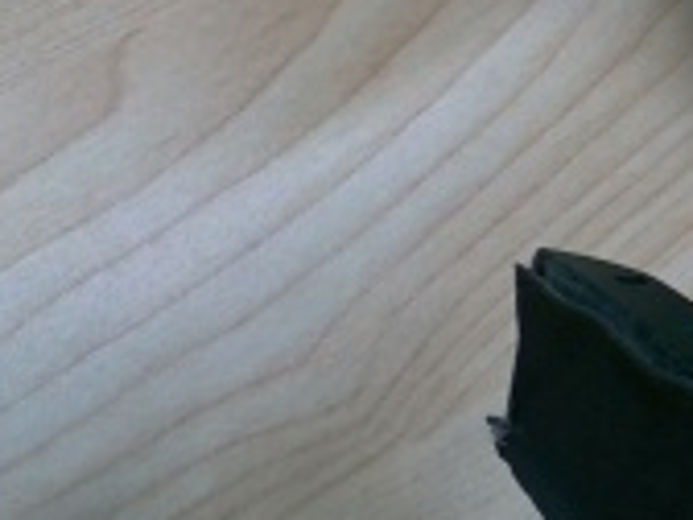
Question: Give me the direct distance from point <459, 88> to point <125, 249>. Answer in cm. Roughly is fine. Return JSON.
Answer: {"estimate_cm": 6}

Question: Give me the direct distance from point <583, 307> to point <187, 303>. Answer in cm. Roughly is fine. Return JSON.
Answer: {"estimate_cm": 6}

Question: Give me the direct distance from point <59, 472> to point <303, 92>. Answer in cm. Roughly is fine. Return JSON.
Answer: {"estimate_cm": 8}

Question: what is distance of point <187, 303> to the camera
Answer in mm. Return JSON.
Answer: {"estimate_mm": 135}

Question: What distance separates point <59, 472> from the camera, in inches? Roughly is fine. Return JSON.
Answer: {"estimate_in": 5}

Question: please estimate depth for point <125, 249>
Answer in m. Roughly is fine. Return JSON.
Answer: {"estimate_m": 0.14}

